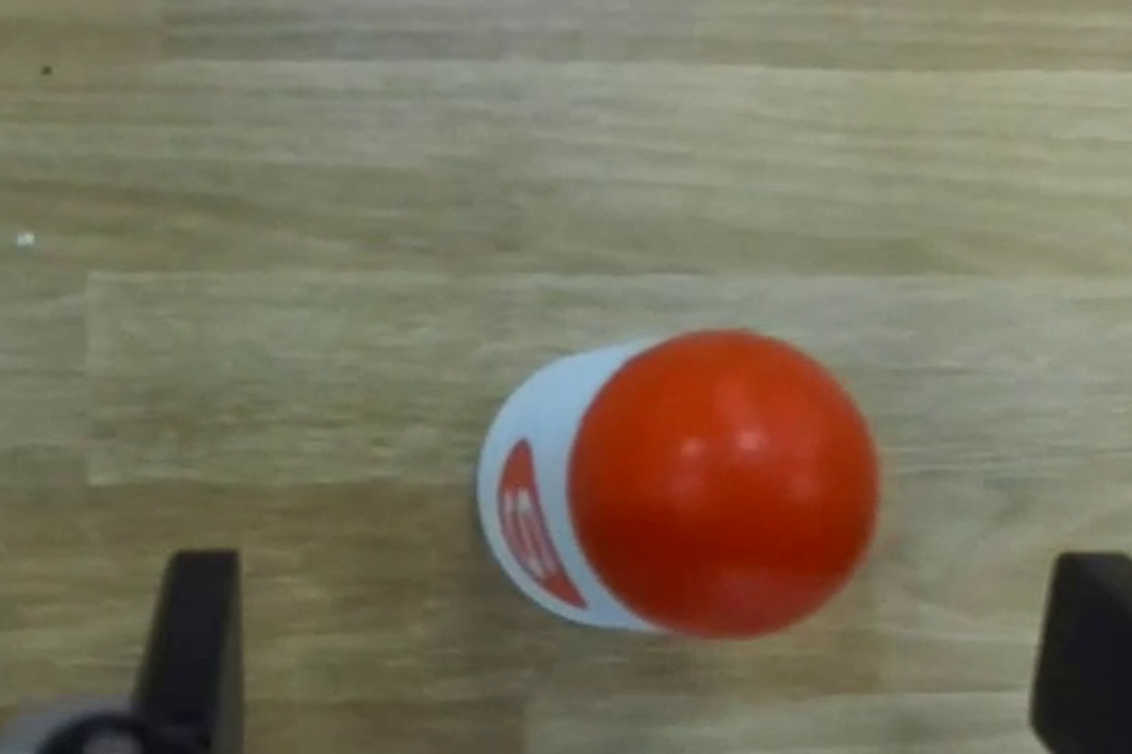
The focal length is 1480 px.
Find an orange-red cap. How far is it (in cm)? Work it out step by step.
Pixel: (724, 467)
Edge pixels: (570, 483), (877, 483)
Size in the image = 877 - 570 = 307 px
Physical size ≈ 2.7 cm
Depth = focal length · physical size / size in the image = 1480 · 2.7 / 307 = 13.0 cm
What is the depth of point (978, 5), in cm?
19.3
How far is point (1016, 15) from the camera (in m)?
0.193
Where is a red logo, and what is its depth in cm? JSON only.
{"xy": [519, 497], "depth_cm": 16.1}
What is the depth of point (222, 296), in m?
0.185
